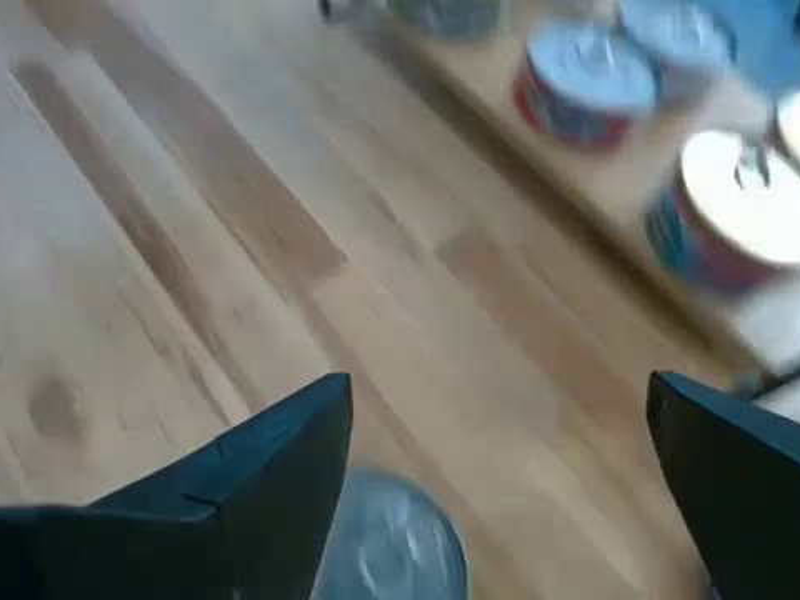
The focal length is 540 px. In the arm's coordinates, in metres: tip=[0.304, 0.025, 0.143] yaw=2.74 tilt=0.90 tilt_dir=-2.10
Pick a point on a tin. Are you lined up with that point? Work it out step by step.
Tin: pixel (737, 219)
Going straight down, the gripper lands at: (432, 503)
Gap right in the image: about 0.138 m
Gap up in the image: about 0.126 m
Image right, in the arm's axes = (cos(yaw), sin(yaw)) = (cos(2.74), sin(2.74)) = (-0.920, 0.391)
Image up, in the arm's axes = (-sin(yaw), cos(yaw)) = (-0.391, -0.920)
Move = gap right * image right + gap up * image up = 0.138 * (-0.920, 0.391) + 0.126 * (-0.391, -0.920) = (-0.176, -0.062) m
Target = tip + move = (0.304, 0.025) + (-0.176, -0.062) = (0.128, -0.037) m
Length of the move = sqrt((-0.176)^2 + (-0.062)^2) = 0.187 m
Lined up (within 0.02 m)? 0.187 >= 0.02, so no
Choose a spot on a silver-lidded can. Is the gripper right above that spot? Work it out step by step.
Silver-lidded can: pixel (585, 90)
Going straight down, the gripper lands at: (432, 503)
Gap right in the image: about 0.075 m
Gap up in the image: about 0.217 m
Image right, in the arm's axes = (cos(yaw), sin(yaw)) = (cos(2.74), sin(2.74)) = (-0.920, 0.391)
Image up, in the arm's axes = (-sin(yaw), cos(yaw)) = (-0.391, -0.920)
Move = gap right * image right + gap up * image up = 0.075 * (-0.920, 0.391) + 0.217 * (-0.391, -0.920) = (-0.154, -0.170) m
Target = tip + move = (0.304, 0.025) + (-0.154, -0.170) = (0.150, -0.145) m
Length of the move = sqrt((-0.154)^2 + (-0.170)^2) = 0.229 m
Lined up (within 0.02 m)? 0.229 >= 0.02, so no
